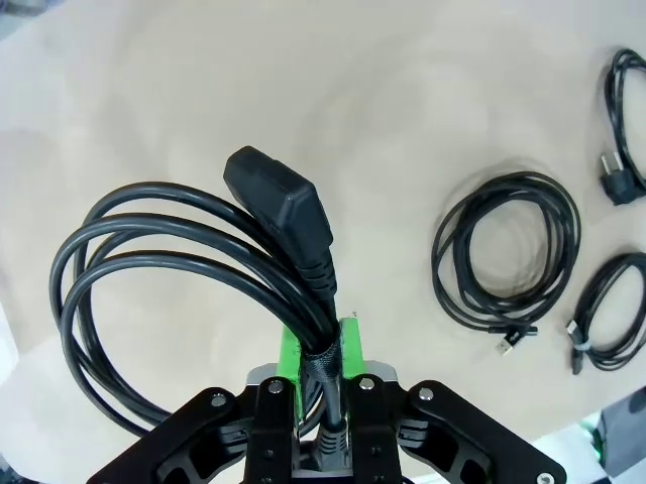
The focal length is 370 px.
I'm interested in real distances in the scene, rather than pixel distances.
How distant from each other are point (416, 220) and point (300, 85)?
0.144 meters

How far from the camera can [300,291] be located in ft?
0.414

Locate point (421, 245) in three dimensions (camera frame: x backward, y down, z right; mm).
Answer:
(-302, -3, 84)

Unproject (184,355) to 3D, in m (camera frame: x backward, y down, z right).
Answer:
(-0.323, 0.101, -0.131)

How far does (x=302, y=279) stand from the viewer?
0.127 meters

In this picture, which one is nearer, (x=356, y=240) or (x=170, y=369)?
(x=356, y=240)

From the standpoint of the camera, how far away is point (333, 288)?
0.131 m

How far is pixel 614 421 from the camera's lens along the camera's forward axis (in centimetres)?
52.8

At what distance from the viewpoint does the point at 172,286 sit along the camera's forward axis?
0.303 metres

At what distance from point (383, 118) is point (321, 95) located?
0.051 meters

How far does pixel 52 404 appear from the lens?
0.340 m

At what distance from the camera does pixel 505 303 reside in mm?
312

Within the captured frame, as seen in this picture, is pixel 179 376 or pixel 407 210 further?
pixel 179 376

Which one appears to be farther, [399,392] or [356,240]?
[356,240]

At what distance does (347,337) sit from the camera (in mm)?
133

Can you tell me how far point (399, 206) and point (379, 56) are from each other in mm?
122

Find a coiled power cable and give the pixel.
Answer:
(278, 207)

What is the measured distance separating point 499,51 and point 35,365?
0.585 metres
